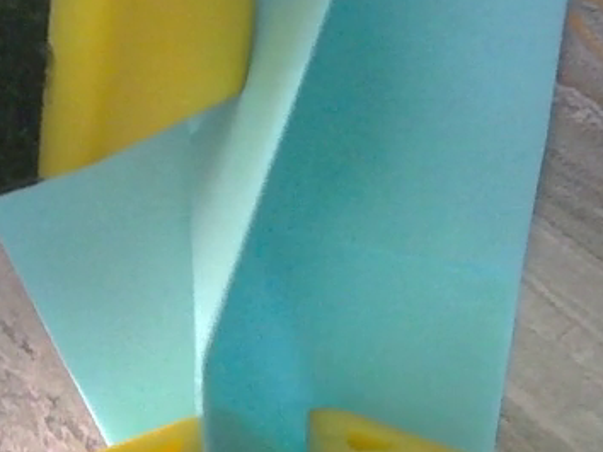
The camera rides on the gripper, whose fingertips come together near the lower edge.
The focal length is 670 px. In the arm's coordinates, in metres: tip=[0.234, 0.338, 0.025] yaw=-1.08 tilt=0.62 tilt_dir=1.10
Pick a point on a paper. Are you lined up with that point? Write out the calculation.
Paper: pixel (426, 125)
Going straight down, the gripper lands at: (265, 445)
Offset right in the picture ≈ 0.023 m
Offset up in the picture ≈ 0.045 m
Picture right, in the arm's axes = (cos(yaw), sin(yaw)) = (cos(-1.08), sin(-1.08)) = (0.471, -0.882)
Picture up, in the arm's axes = (-sin(yaw), cos(yaw)) = (0.882, 0.471)
Move = offset right · picture right + offset up · picture up = 0.023 · (0.471, -0.882) + 0.045 · (0.882, 0.471) = (0.051, 0.001) m
Goal = tip + move = (0.234, 0.338) + (0.051, 0.001) = (0.285, 0.339) m
Length of the move = √(0.051² + 0.001²) = 0.051 m
Lined up (within 0.02 m)? 0.051 ≥ 0.02, so no
